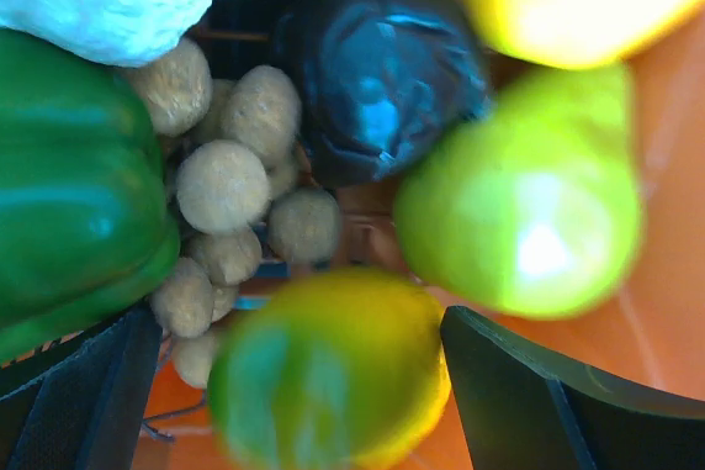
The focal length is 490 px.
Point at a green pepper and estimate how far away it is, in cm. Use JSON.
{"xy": [46, 226], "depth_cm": 8.7}
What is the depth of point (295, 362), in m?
0.128
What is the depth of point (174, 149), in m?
0.132
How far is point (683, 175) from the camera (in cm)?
13.9
